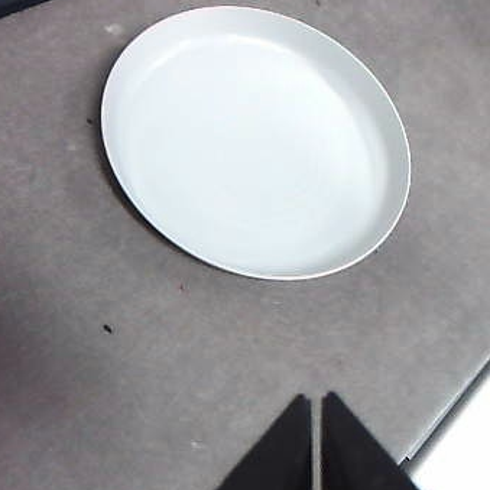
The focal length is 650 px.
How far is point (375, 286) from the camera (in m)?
0.392
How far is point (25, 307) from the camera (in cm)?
32.0
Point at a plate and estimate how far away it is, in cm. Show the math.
Pixel: (256, 142)
Opposite edges: (111, 70), (399, 215)
Apparent size = √((399 - 111)² + (215 - 70)²) = 322 px
Real size ≈ 18.8 cm
Depth = focal length · real size / apparent size = 650 · 18.8 / 322 = 38.0 cm
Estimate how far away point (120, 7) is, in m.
0.410
